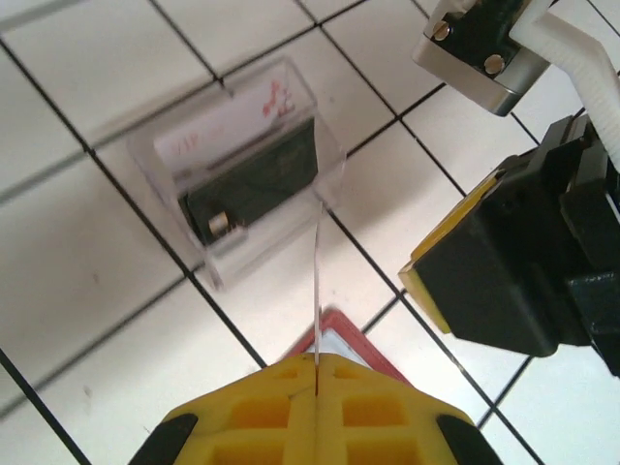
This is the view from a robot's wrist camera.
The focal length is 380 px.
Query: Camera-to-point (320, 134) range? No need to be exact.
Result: roughly 28 cm
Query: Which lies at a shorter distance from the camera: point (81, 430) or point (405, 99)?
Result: point (81, 430)
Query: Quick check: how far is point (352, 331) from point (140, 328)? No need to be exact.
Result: roughly 13 cm
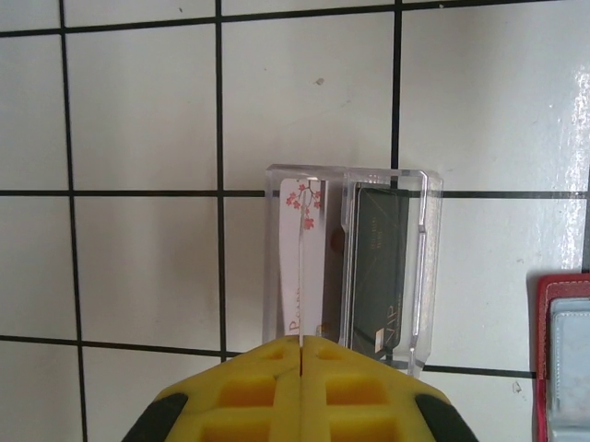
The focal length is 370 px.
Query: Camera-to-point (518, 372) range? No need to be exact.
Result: roughly 20 cm
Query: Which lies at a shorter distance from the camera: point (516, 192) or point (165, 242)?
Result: point (516, 192)
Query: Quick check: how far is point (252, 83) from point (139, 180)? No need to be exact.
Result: roughly 9 cm
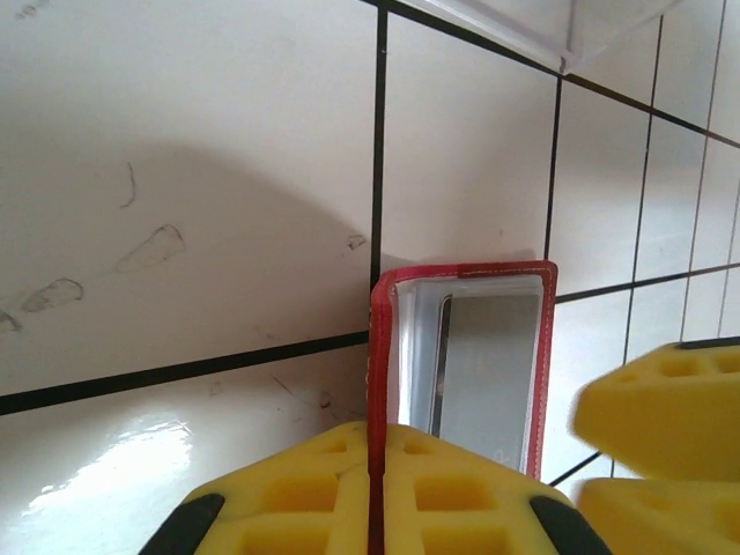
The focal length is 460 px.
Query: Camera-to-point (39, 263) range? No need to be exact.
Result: roughly 9 cm
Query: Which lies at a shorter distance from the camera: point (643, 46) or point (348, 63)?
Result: point (348, 63)
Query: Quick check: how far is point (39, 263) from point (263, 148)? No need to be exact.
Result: roughly 6 cm
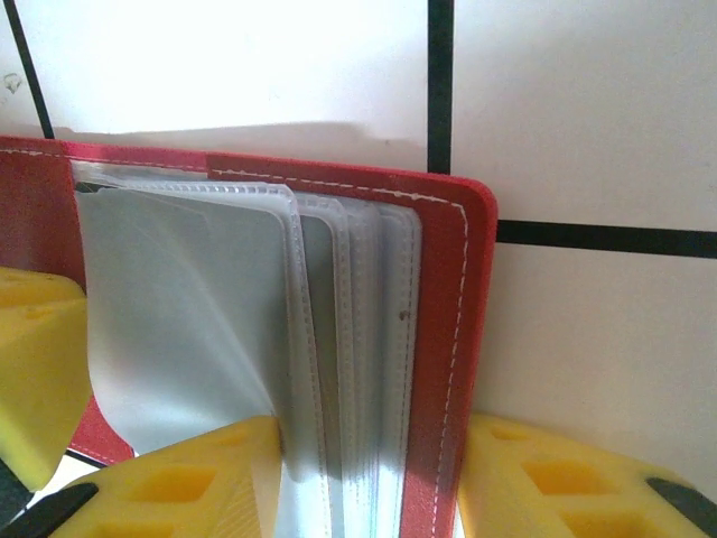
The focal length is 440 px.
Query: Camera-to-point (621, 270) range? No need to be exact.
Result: roughly 7 cm
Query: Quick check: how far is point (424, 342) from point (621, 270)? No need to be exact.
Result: roughly 3 cm
